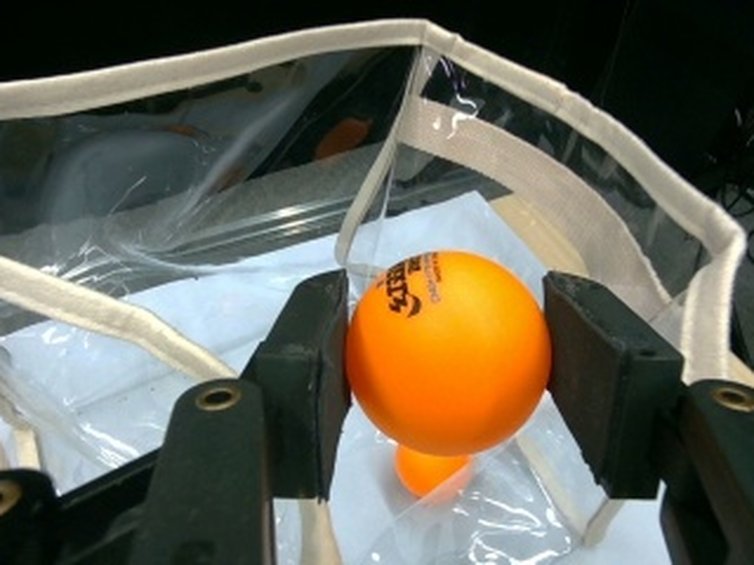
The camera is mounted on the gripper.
the orange ball located at column 448, row 337 - width (mm)	36
the orange ball located at column 448, row 337 distance from viewpoint (mm)	86
the bag camera depth (mm)	206
